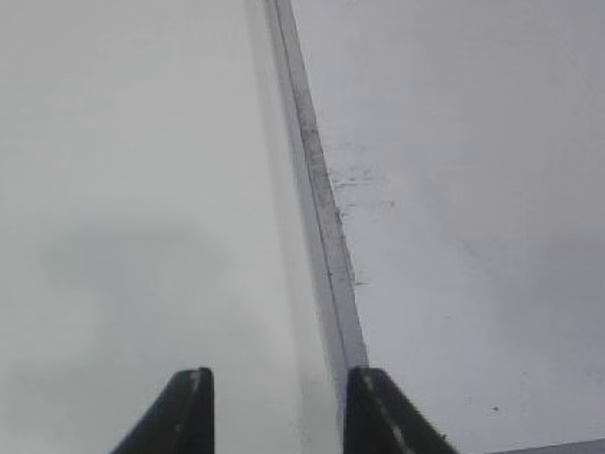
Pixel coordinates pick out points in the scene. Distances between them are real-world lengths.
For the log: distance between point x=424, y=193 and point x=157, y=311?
Around 16 centimeters

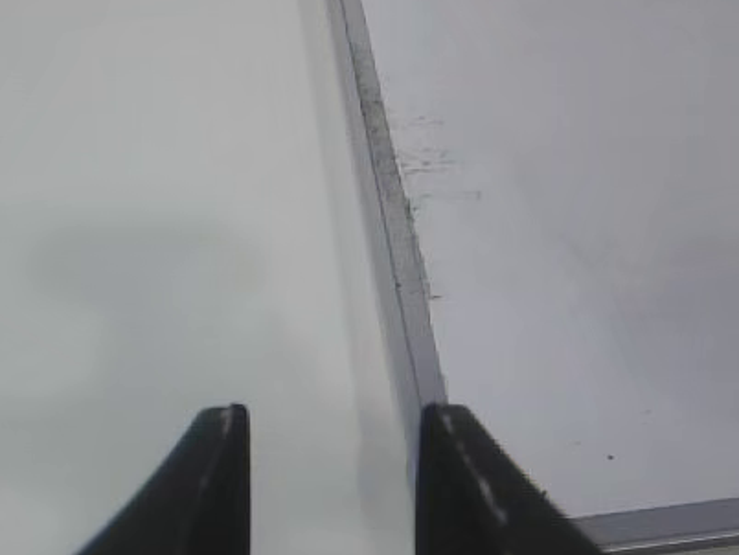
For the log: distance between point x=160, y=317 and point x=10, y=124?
Around 15 centimeters

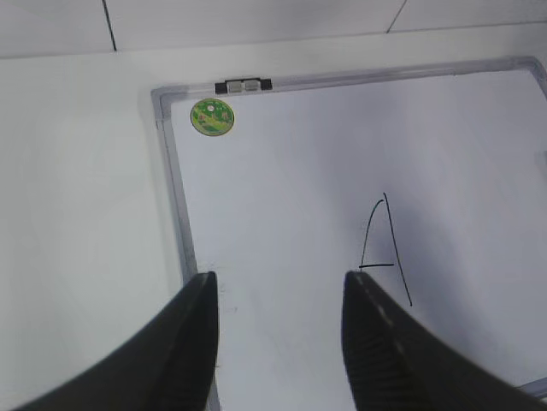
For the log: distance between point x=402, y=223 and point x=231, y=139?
Around 24 centimeters

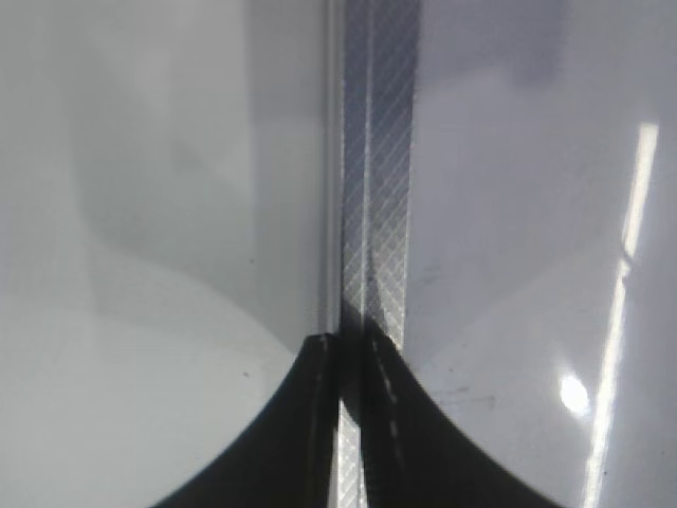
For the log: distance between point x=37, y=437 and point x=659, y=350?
Around 16 centimeters

